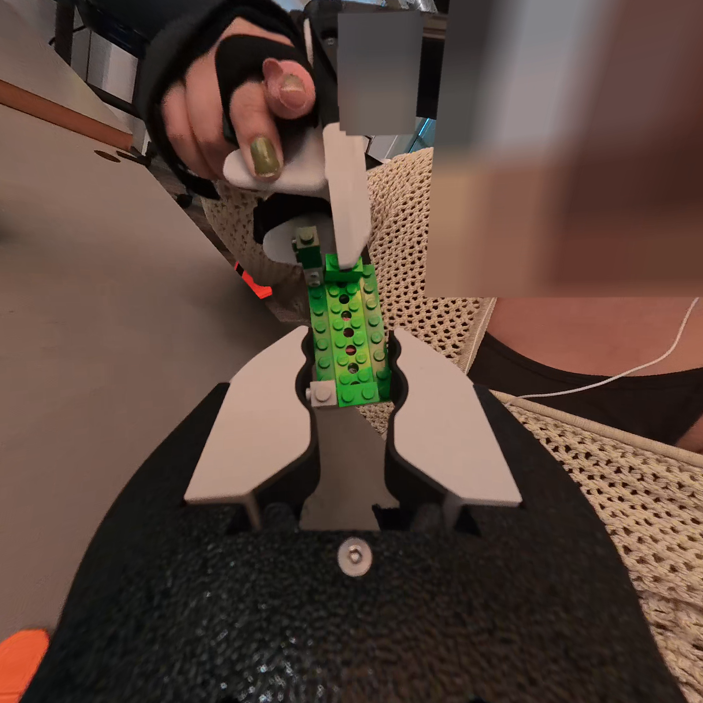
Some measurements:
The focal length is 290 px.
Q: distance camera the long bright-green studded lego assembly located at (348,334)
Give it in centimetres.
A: 13.0
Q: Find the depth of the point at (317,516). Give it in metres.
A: 0.208
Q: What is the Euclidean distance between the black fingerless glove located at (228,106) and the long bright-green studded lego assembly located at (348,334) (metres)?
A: 0.117
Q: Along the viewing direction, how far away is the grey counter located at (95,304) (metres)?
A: 0.251
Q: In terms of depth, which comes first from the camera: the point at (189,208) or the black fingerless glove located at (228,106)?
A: black fingerless glove located at (228,106)
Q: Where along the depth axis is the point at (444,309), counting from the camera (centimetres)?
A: 27.2
